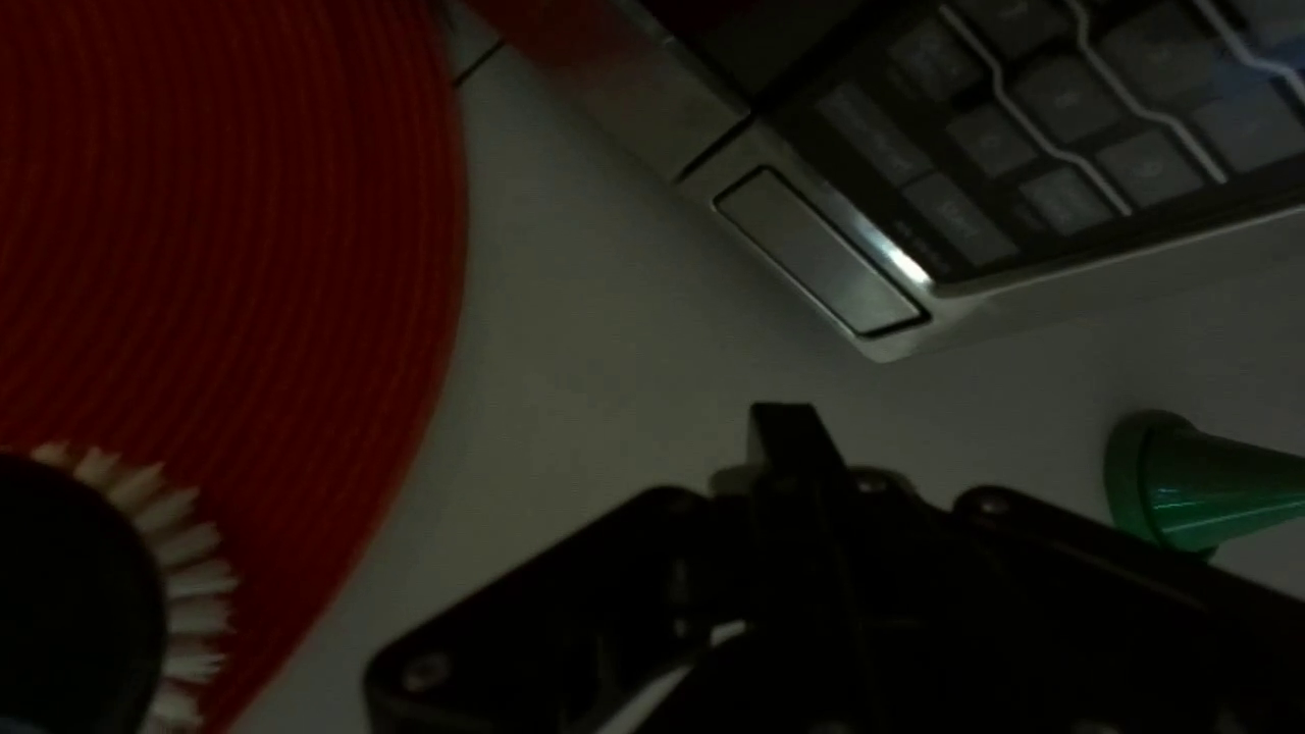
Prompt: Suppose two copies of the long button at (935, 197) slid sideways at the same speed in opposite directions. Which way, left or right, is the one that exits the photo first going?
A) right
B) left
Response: A

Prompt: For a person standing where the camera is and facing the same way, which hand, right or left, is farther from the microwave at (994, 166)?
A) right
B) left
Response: B

